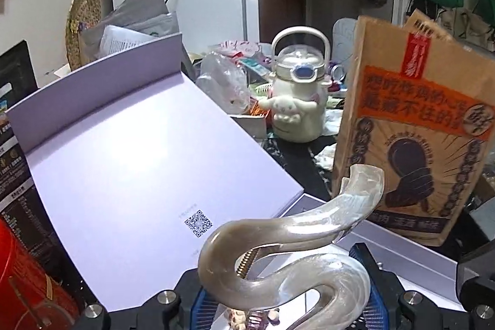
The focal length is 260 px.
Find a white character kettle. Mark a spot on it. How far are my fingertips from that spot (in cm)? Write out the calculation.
Where the fingertips would meet: pixel (286, 246), depth ≈ 13.1 cm
White character kettle: pixel (298, 93), depth ≈ 38.7 cm
Ahead = object depth − fingertip depth = 38.7 − 13.1 = 25.6 cm
Right of the fingertips ≈ 1.9 cm
Down from the fingertips ≈ -16.6 cm
Straight-line distance = √(ahead² + right² + down²) = √(25.6² + 1.9² + (-16.6)²) = 30.6 cm
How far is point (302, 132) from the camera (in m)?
0.427
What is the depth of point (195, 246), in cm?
20.5
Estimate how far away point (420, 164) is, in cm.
22.7
